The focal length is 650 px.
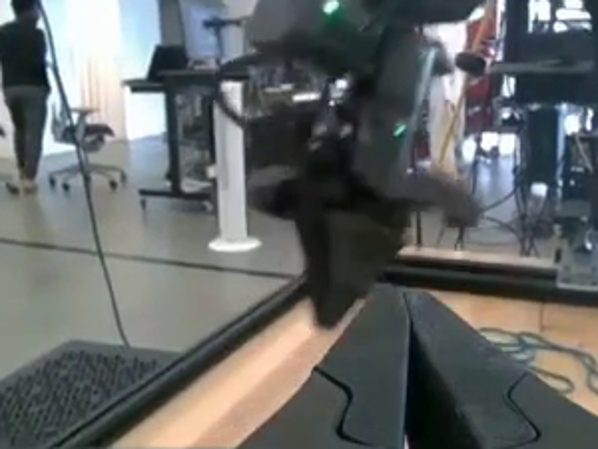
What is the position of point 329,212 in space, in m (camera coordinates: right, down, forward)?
(0.020, -0.008, 0.413)

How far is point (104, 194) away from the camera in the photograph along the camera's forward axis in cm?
526.2

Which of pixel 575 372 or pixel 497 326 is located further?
pixel 497 326

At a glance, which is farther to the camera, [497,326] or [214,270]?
[214,270]

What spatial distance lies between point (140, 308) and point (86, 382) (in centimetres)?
204.8

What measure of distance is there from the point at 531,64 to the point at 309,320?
640 mm

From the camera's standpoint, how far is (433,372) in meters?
0.079

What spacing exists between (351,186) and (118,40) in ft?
15.861

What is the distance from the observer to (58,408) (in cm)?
84.8

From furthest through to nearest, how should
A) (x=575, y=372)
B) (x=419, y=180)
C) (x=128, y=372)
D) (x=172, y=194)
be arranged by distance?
(x=172, y=194), (x=128, y=372), (x=575, y=372), (x=419, y=180)

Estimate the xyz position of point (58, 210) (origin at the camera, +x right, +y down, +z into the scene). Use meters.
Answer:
(-1.645, -0.099, 4.586)

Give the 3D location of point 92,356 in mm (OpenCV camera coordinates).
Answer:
(-309, 198, 1005)

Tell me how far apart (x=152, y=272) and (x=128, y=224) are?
1.138m

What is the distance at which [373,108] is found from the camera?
1.324 ft

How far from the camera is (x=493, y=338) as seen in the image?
64.1cm

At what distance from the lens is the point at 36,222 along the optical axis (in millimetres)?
4221

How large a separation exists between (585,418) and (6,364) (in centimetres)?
262.9

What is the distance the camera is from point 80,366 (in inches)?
38.06

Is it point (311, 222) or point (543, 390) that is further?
point (311, 222)

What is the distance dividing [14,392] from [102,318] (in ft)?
6.497

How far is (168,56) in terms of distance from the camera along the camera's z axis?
453.3cm

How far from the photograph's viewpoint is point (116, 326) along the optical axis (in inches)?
107.81

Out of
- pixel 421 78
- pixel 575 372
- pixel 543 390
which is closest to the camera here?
pixel 543 390
